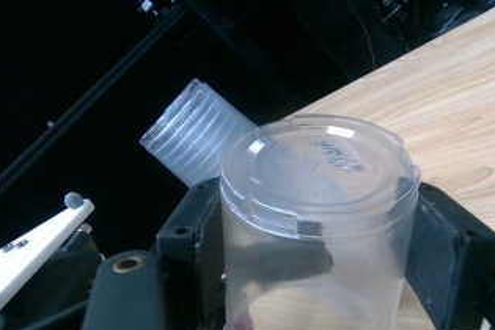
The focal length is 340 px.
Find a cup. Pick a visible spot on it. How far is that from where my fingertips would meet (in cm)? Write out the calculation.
Where the fingertips would meet: pixel (304, 208), depth ≈ 11.2 cm
Cup: pixel (321, 173), depth ≈ 9.1 cm
Ahead = object depth − fingertip depth = 9.1 − 11.2 = -2.1 cm
Right of the fingertips ≈ 0.3 cm
Down from the fingertips ≈ -1.0 cm
Straight-line distance = √(ahead² + right² + down²) = √((-2.1)² + 0.3² + (-1.0)²) = 2.3 cm
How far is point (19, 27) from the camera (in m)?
1.025
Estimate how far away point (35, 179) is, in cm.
100.5
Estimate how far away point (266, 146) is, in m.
0.107
